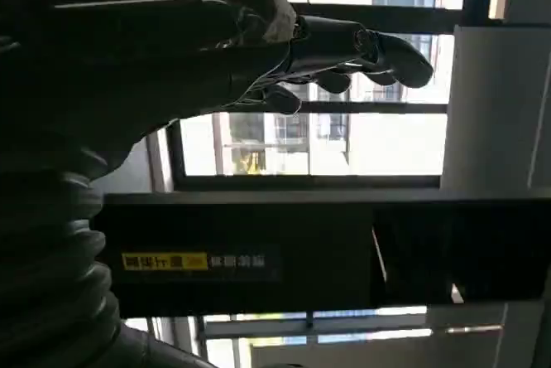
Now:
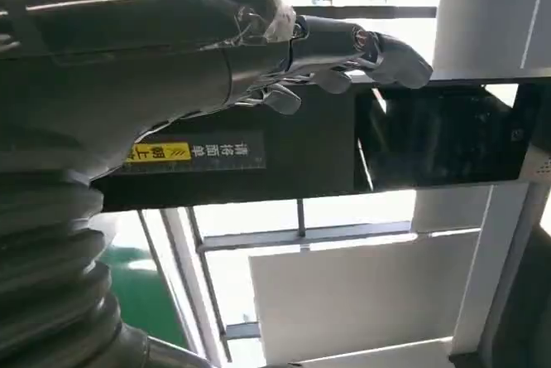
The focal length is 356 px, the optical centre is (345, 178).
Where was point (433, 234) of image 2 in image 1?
[450, 330]
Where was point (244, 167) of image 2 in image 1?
[260, 279]
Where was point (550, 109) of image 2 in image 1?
out of view
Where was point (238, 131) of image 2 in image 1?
[255, 243]
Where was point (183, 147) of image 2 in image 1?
[201, 257]
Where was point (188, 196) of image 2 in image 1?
[201, 304]
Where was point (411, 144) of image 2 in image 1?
[428, 261]
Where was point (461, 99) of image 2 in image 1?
[472, 220]
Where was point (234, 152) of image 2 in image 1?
[251, 264]
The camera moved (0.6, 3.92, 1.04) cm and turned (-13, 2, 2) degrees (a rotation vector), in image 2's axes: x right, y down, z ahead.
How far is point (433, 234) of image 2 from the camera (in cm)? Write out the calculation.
Match in image 1: (450, 330)
Lens distortion: small
Without the rotation = (450, 330) rotated by (13, -2, -2) degrees = (434, 237)
Parallax in y = 237 - 234 = 3 px, too small to triangulate
Depth by eye ≈ 279.1 cm
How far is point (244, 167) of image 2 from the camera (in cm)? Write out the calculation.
Match in image 1: (260, 279)
Lens distortion: small
Without the rotation = (260, 279) rotated by (13, -2, -2) degrees = (252, 199)
Parallax in y = 199 - 167 = 32 px
Pixels from centre = 199 - 178 = 21 px
Depth = (focal length * move down - pixels from centre * move ahead) / parallax = (356 * 3.92 - 21 * 1.04) / 32 = (1395.52 - 21.84) / 32 = 1373.68 / 32 = 42.9 cm
